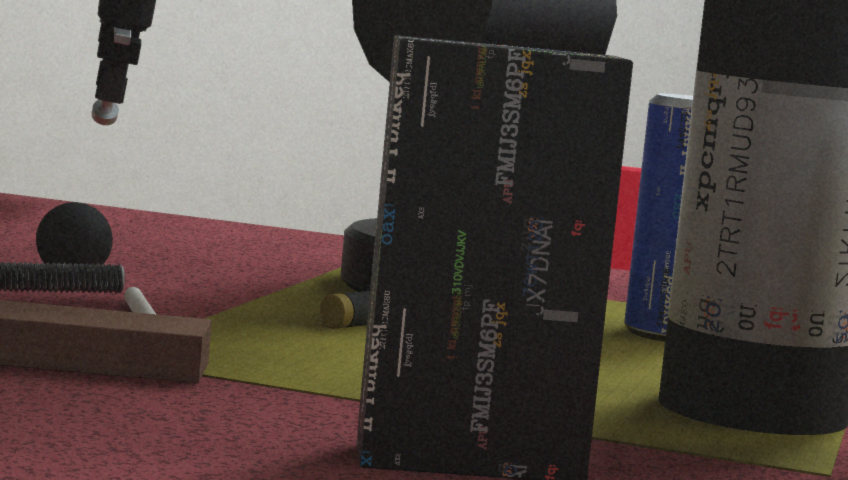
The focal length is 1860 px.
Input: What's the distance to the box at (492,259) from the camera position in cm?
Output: 69.7
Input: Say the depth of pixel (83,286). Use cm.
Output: 98.0
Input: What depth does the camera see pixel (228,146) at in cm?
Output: 445.6
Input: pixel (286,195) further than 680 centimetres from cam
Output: no
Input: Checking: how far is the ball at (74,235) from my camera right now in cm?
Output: 103.0
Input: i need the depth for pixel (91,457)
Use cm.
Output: 68.4
